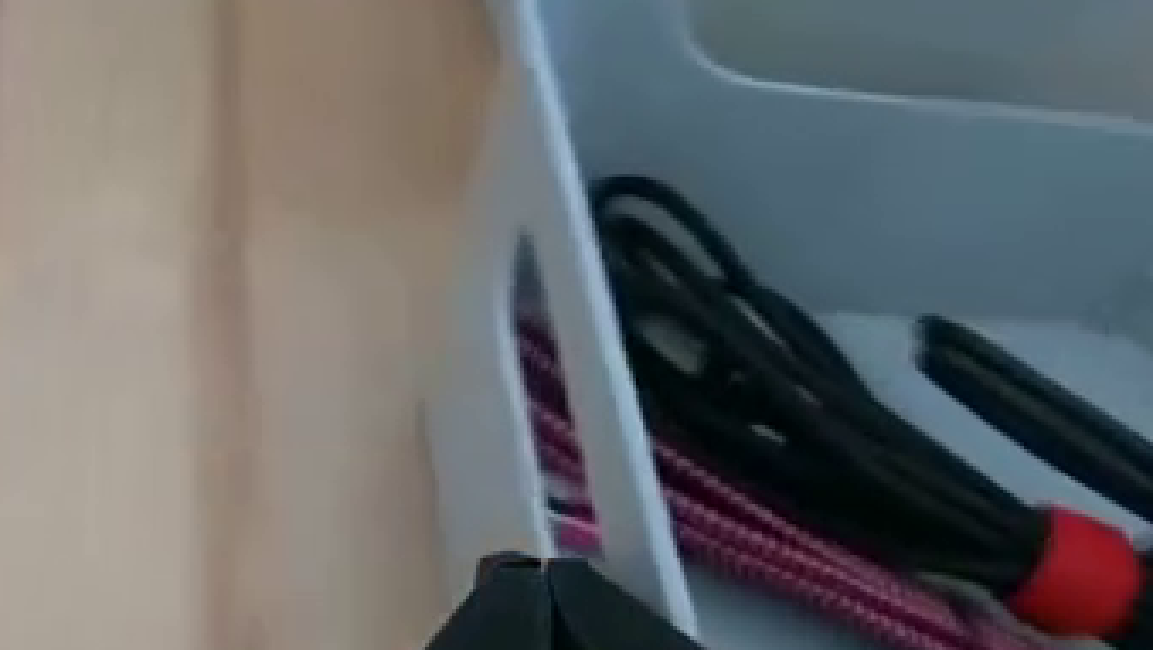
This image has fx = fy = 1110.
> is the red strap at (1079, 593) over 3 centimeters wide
no
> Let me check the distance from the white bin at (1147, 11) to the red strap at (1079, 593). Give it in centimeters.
They're about 10.4 centimeters apart.
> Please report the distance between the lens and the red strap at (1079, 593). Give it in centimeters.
17.5 centimeters from the camera.
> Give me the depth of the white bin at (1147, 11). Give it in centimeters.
Around 19.5 centimeters.
